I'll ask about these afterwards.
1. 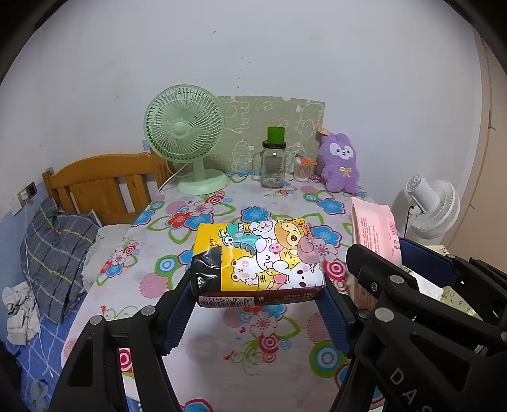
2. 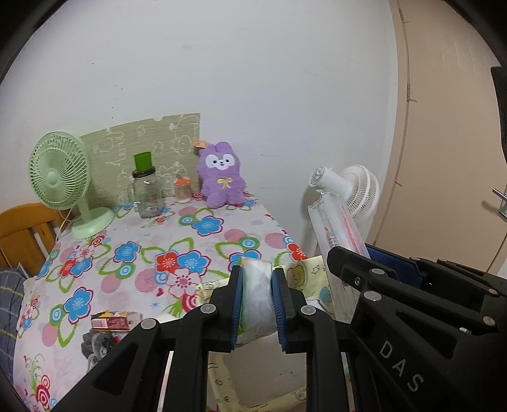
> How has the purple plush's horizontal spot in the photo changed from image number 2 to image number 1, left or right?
Right.
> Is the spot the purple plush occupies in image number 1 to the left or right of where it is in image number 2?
Right.
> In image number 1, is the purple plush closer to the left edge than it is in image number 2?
No.
